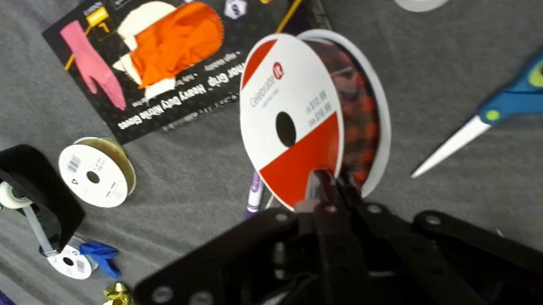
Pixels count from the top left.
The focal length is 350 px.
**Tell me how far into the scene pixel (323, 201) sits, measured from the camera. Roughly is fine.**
approximately 136 mm

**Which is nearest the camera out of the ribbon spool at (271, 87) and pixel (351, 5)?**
the ribbon spool at (271, 87)

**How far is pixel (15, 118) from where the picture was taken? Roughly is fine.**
approximately 484 mm

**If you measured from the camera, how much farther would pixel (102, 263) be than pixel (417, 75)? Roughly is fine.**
approximately 244 mm

